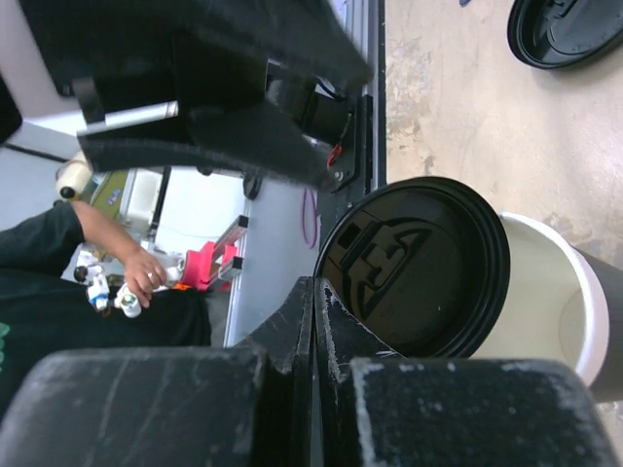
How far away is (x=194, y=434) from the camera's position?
2.9cm

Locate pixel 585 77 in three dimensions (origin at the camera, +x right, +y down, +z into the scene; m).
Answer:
(0.183, -0.112, 0.260)

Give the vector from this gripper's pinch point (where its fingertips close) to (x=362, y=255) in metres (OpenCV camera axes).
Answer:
(0.020, -0.011, 0.016)

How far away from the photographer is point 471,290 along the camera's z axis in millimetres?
177

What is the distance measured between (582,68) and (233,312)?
31.74 inches

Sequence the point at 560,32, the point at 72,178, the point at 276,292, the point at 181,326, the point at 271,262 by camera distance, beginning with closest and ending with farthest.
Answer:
the point at 560,32 → the point at 276,292 → the point at 271,262 → the point at 181,326 → the point at 72,178

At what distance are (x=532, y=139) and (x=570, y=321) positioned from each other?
0.449 feet

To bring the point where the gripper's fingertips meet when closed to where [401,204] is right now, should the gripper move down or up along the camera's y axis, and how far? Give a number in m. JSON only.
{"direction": "up", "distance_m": 0.033}

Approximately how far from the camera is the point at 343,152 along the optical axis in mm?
553

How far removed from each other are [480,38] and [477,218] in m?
0.278

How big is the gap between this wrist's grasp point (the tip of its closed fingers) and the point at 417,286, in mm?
52

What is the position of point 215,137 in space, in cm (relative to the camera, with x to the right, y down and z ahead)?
(-5.1, -5.1, 19.0)

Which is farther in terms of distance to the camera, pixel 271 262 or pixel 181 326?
pixel 181 326

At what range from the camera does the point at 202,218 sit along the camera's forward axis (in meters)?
1.981

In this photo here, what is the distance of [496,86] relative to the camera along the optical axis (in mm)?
331

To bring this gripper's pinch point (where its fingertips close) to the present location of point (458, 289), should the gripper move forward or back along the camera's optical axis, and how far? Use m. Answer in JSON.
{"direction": "forward", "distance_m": 0.029}

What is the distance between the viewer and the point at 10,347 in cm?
79.0

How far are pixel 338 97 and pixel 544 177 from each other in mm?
357

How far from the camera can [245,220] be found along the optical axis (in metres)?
0.954

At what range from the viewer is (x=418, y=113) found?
0.429 meters

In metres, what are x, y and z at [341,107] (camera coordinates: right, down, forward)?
(0.031, -0.188, 0.544)

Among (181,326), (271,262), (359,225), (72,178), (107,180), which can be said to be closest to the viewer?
(359,225)

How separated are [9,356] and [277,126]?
89.6 centimetres

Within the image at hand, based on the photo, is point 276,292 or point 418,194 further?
point 276,292

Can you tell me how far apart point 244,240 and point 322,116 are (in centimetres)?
49.4

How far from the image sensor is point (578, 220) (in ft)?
0.799
